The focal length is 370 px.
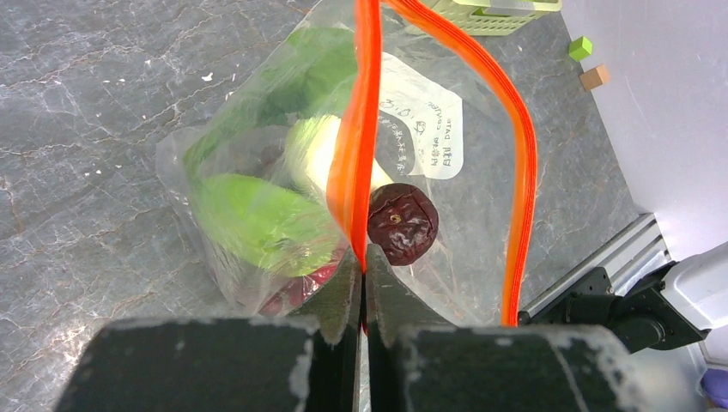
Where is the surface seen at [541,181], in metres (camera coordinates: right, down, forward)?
(0.243, -0.036, 0.525)

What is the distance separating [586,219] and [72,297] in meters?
0.619

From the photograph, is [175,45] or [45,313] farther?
[175,45]

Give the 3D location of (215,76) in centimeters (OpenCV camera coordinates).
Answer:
(-13.8, -11.7, 33.1)

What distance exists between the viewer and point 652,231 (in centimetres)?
64.6

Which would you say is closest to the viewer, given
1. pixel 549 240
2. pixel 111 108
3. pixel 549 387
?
pixel 549 387

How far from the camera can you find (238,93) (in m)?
0.337

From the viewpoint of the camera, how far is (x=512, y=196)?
0.492 meters

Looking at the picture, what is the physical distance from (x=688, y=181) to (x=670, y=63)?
19.0 centimetres

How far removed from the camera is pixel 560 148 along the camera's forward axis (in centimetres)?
56.0

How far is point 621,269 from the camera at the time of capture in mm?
582

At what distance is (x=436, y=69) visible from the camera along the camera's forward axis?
0.463m

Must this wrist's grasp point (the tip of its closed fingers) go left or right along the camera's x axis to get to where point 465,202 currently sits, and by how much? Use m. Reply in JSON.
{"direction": "right", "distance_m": 0.117}

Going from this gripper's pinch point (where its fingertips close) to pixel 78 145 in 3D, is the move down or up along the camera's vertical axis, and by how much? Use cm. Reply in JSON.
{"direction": "up", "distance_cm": 6.4}

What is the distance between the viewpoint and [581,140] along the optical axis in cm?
59.1

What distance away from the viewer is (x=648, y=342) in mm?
385

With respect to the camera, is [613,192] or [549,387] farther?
[613,192]

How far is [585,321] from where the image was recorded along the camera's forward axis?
1.507ft

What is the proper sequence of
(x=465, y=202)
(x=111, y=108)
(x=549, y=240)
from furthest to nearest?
(x=549, y=240), (x=465, y=202), (x=111, y=108)

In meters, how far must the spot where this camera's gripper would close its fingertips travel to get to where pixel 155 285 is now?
0.213

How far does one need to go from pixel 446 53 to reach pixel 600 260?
0.383 metres

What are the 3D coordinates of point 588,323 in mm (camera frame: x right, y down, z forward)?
(270, 143, 455)

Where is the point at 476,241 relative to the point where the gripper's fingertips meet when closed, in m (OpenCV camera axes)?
(0.130, 0.023, 0.297)

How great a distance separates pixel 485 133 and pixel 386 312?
1.466ft

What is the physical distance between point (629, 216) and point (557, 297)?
0.252 metres

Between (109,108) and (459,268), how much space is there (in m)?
0.368
